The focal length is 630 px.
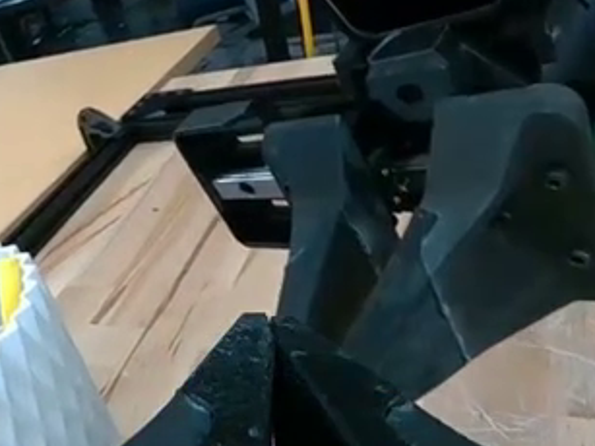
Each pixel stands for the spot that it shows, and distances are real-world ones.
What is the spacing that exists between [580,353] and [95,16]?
2.487 metres

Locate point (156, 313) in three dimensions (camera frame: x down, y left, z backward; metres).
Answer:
(0.057, 0.090, -0.388)

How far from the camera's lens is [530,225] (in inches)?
6.18

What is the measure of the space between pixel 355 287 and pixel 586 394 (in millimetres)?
172

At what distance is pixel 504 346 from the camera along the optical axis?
0.318 metres

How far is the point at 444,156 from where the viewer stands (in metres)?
0.150

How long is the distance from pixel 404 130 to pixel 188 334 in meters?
0.225

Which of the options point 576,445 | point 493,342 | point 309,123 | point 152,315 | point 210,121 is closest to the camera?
point 493,342

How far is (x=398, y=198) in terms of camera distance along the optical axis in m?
0.194

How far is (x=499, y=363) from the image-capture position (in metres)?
0.309

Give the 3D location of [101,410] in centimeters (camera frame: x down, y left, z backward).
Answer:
(7.7, 8.1, -24.7)

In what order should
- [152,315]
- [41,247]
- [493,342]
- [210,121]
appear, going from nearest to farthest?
[493,342] → [210,121] → [152,315] → [41,247]

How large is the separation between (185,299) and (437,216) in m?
0.274

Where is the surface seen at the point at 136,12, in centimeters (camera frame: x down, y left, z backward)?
(-95.2, 72.8, -276.6)

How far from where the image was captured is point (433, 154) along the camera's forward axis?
0.153 m

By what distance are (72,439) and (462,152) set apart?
0.166m

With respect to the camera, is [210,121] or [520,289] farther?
[210,121]

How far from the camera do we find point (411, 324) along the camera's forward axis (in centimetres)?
13.6

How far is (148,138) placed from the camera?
0.635m

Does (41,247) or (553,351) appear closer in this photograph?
(553,351)

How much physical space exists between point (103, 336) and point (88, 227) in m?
0.152

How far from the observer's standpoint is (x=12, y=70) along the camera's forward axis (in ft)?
3.518

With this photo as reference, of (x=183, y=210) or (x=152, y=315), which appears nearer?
(x=152, y=315)
